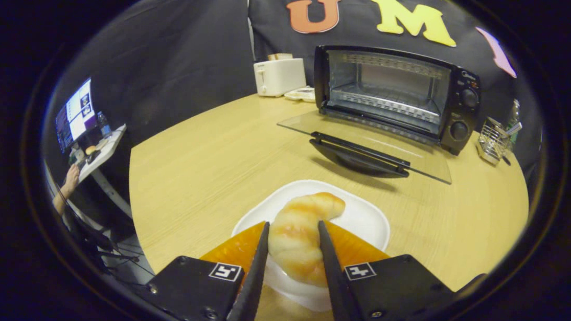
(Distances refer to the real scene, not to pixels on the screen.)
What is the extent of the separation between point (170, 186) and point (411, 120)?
1.609 feet

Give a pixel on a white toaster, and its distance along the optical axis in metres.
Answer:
(278, 76), 0.526 metres

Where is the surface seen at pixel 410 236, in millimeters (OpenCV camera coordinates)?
(135, 95, 127)

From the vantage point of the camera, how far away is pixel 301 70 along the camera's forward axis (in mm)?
603

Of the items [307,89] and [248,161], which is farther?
[307,89]

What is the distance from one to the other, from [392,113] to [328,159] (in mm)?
215

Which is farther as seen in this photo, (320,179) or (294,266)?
(320,179)

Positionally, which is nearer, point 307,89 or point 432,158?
point 432,158

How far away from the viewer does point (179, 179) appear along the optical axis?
0.253 metres

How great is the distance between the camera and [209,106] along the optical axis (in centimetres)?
90.9

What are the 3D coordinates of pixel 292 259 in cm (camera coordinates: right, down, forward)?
(0.4, 7.8, 9.9)

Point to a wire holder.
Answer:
(495,141)

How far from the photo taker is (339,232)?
0.380 feet

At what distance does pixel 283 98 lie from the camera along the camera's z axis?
0.567m

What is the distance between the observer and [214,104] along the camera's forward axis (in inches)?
35.98

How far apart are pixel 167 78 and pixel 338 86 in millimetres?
940

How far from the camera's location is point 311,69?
71.7 centimetres

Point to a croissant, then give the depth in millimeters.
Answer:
(299,233), 114 millimeters

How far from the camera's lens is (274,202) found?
0.189 metres

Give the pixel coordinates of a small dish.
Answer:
(299,93)

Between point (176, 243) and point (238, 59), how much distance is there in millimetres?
1041

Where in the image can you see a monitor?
(76, 115)

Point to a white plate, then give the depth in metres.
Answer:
[359,217], 0.158 metres
